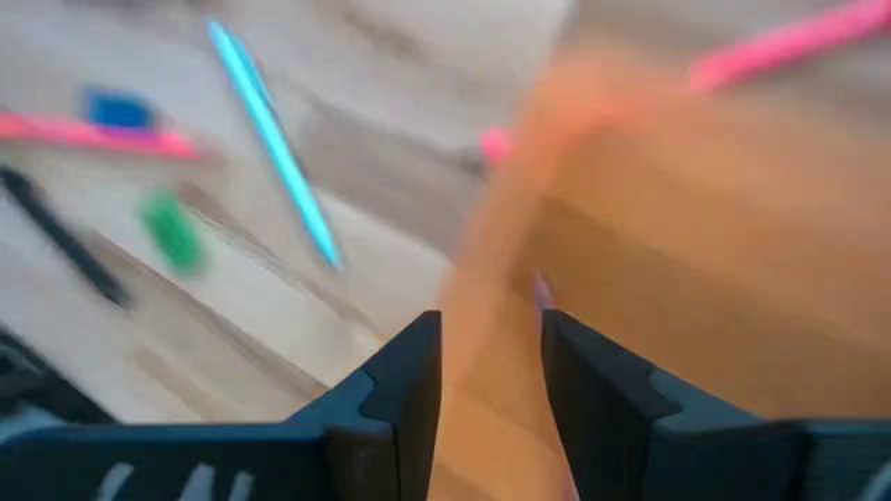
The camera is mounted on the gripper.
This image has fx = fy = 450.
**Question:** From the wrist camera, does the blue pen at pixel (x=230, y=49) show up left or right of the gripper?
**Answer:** left

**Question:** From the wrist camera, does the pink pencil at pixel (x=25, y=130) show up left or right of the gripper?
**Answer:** left

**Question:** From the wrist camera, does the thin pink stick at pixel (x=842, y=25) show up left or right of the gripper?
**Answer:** right

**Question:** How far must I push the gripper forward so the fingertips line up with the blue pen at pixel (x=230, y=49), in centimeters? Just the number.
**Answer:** 16.8

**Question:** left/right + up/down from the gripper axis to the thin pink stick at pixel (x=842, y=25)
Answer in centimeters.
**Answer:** 13.2 right, 7.6 up

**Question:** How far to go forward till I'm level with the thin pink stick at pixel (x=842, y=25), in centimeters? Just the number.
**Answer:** 8.9

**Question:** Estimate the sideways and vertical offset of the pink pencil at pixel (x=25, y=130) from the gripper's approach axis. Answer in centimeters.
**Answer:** 28.4 left, 2.8 up

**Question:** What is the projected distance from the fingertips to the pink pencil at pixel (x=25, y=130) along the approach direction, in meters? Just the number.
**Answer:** 0.197

